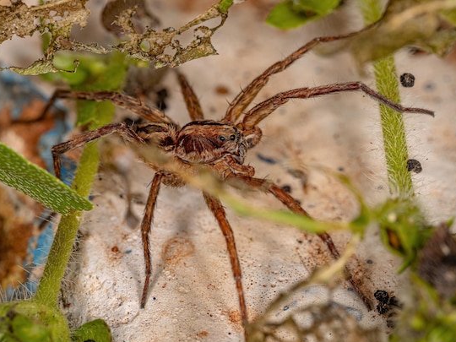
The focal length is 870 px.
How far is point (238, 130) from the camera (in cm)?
12.5
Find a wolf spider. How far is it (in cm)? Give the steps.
Location: (213, 149)
Endpoints: (54, 159), (429, 111)
Apparent size = √((429 - 54)² + (159 - 111)²) = 378 px
Actual size ≈ 5.4 cm
Depth = focal length × actual size / apparent size = 870 × 5.4 / 378 = 12.4 cm
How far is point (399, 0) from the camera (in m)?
0.098
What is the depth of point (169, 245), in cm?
11.8
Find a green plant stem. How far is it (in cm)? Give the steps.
Location: (74, 216)
Endpoints: (44, 304), (106, 101)
Apparent size = √((106 - 44)² + (304 - 101)²) = 212 px
Actual size ≈ 2.8 cm
Depth = focal length × actual size / apparent size = 870 × 2.8 / 212 = 11.5 cm
